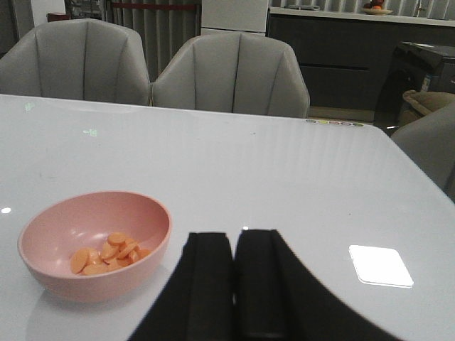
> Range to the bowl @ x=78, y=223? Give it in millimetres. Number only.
382
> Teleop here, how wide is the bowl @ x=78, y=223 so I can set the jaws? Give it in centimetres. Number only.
13.1
